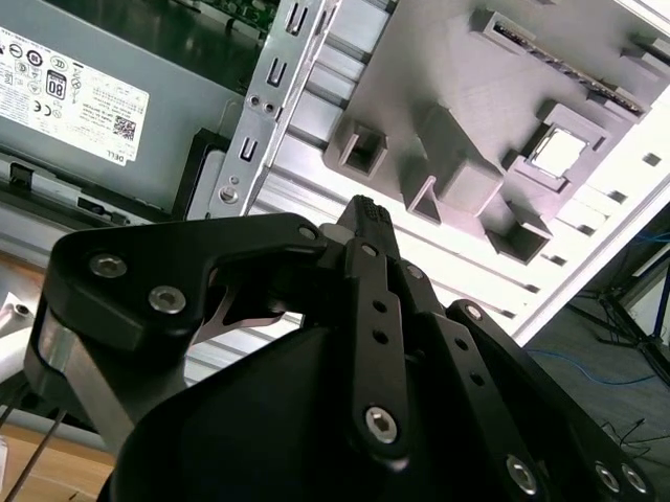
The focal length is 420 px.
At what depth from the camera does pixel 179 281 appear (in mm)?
80

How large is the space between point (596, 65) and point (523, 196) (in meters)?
0.115

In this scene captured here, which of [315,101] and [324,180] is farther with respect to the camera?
[324,180]

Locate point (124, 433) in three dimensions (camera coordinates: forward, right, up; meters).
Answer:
(0.066, -0.034, -0.030)

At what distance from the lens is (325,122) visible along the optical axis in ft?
1.172

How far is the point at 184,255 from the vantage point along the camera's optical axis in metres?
0.087

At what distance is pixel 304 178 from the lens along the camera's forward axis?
1.263ft

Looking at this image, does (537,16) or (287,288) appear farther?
(537,16)

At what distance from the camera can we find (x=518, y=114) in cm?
33.8

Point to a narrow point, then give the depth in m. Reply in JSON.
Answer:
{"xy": [366, 214], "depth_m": 0.152}

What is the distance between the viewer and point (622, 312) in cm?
125.1

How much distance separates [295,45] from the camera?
0.552ft

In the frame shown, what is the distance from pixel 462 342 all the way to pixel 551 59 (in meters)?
0.286

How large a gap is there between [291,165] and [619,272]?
140.8 cm

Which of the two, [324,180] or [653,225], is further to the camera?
[653,225]

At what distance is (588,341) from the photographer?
5.283ft

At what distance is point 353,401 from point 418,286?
2.50 inches

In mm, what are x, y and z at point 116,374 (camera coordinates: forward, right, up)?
(70, -37, -22)
